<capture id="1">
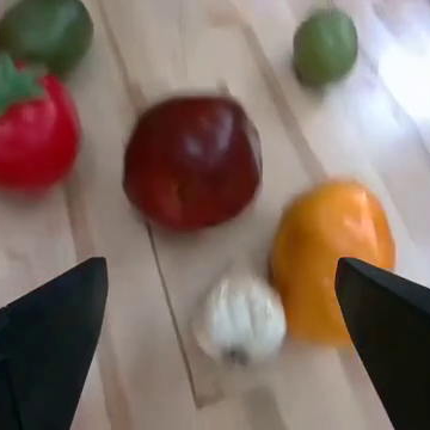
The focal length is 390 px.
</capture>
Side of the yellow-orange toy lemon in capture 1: right.
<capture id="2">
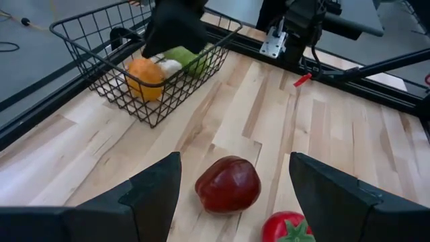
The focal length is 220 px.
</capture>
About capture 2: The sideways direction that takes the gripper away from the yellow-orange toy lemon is right.
